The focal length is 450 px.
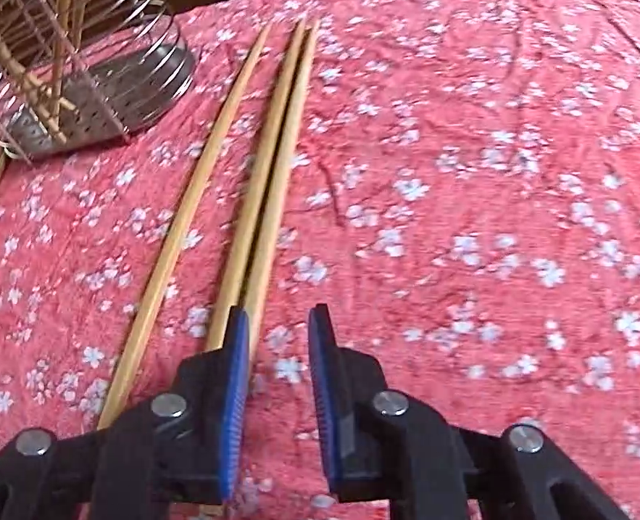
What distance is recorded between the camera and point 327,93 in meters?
0.216

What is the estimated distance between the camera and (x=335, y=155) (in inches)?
7.56

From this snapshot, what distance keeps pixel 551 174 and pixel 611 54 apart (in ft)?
0.391

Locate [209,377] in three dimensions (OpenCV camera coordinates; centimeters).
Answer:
(-2.3, 2.6, 9.2)

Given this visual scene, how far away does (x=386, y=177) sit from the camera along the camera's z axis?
0.181 m

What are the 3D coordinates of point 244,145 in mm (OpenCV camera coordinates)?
(-36, -55, 206)

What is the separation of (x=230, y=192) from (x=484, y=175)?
10.9cm

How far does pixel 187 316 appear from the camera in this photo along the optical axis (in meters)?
0.161

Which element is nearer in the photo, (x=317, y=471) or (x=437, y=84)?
(x=317, y=471)

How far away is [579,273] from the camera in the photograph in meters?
0.143

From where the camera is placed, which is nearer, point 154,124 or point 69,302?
point 69,302

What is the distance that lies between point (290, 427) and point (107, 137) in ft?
0.606

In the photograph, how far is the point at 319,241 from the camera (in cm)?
16.9

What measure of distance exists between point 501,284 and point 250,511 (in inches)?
4.37

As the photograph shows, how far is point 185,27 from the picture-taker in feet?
0.937

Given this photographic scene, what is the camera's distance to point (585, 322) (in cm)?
13.3

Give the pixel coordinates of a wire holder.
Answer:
(92,116)

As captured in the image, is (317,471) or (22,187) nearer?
(317,471)
